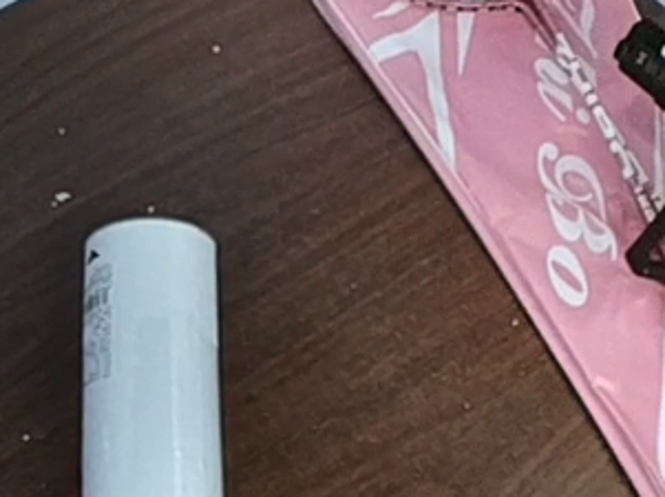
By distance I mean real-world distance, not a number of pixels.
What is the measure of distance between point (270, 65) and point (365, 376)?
0.210m

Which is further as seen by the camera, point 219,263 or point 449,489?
point 219,263

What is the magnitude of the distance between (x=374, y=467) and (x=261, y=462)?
0.184 ft

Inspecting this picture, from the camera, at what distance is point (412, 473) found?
357 mm

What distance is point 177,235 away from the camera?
34.1cm

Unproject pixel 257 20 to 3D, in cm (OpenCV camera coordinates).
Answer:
(-4.8, -15.3, 48.2)

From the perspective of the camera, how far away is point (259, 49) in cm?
47.1

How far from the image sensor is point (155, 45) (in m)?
0.470

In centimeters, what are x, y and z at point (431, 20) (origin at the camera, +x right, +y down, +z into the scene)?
(6.7, -15.2, 48.1)

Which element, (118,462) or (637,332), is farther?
(637,332)

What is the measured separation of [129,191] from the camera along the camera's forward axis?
1.376 feet

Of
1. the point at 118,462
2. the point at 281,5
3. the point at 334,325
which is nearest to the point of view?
the point at 118,462

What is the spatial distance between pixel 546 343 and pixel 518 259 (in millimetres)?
49

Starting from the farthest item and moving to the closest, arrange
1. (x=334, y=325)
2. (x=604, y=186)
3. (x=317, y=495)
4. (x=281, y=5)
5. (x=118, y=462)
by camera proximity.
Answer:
(x=281, y=5) > (x=604, y=186) > (x=334, y=325) > (x=317, y=495) > (x=118, y=462)

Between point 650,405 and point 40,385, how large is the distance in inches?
12.95

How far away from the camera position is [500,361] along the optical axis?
386mm

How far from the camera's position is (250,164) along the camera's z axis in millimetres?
430

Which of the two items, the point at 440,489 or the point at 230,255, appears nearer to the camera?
the point at 440,489

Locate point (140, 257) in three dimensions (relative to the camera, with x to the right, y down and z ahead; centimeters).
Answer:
(-8.7, 0.3, 33.1)

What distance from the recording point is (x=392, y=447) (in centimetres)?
36.2

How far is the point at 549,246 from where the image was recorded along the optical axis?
40.9 cm

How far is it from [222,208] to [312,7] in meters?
0.166

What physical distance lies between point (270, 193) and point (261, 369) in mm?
105
